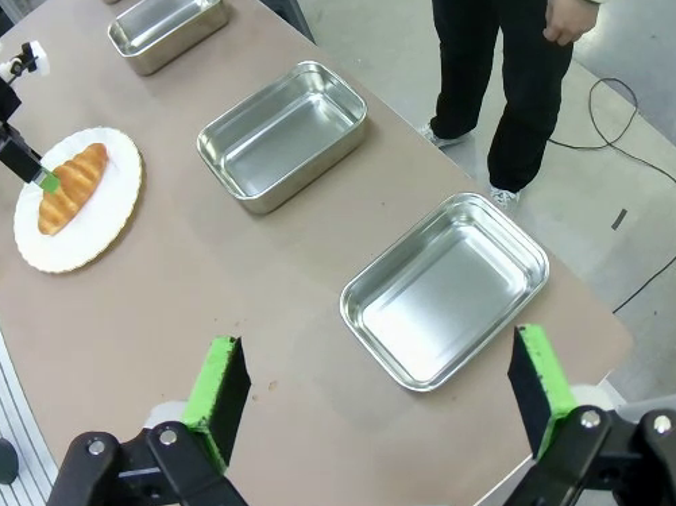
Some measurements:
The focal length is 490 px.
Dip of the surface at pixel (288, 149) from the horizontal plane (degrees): 2
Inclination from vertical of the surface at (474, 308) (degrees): 67
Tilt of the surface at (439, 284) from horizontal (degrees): 11
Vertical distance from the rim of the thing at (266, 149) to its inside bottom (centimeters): 5
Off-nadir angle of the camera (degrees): 23
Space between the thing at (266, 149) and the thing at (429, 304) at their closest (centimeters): 13
